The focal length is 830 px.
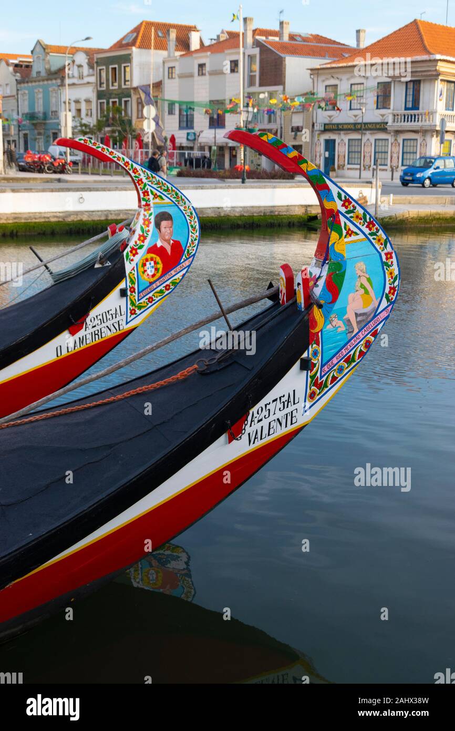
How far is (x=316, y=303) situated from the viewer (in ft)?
18.0

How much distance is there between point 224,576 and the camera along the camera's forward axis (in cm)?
572

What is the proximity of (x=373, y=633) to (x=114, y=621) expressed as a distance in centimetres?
164

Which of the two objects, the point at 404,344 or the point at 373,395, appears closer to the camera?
the point at 373,395

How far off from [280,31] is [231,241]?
116 feet

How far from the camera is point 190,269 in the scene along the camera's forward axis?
18094 millimetres

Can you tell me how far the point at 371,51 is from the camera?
153 ft

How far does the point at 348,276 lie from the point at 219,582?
226cm

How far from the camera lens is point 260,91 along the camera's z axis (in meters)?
51.7

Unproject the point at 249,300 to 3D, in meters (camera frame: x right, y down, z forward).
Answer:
(0.16, -0.49, 6.20)

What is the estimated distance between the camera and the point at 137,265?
938 cm

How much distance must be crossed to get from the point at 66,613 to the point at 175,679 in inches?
36.3

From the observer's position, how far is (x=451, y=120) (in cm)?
4397

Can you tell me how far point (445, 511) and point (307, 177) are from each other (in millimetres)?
2951

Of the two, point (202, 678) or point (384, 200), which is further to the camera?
point (384, 200)

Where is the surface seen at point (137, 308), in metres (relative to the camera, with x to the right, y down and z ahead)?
(-1.02, -0.65, 9.41)

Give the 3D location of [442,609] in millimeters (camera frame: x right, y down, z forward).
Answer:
(1384, 1566, 5320)

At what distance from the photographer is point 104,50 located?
198ft

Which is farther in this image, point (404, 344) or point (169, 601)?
point (404, 344)

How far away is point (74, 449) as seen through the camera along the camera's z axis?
5461 mm

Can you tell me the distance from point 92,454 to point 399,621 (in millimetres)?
2230

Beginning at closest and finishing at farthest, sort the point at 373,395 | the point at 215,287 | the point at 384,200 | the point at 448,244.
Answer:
the point at 373,395 → the point at 215,287 → the point at 448,244 → the point at 384,200

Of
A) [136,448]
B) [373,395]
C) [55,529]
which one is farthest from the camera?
[373,395]
